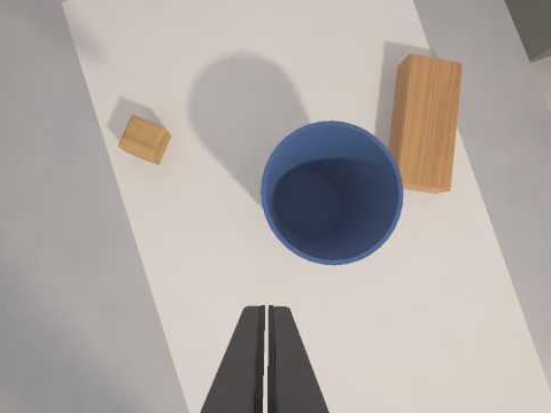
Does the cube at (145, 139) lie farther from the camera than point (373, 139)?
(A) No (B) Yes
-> (B) Yes
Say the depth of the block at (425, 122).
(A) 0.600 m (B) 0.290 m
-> (B) 0.290 m
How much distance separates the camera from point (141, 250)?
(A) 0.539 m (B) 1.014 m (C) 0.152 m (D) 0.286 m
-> (D) 0.286 m
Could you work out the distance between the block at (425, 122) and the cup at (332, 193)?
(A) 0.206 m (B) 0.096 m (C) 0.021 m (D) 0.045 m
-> (B) 0.096 m
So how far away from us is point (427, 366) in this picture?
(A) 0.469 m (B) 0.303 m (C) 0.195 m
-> (B) 0.303 m
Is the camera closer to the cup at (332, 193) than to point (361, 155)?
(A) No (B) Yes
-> (A) No
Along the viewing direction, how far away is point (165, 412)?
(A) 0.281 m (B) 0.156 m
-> (A) 0.281 m
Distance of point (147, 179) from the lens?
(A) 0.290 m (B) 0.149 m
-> (A) 0.290 m
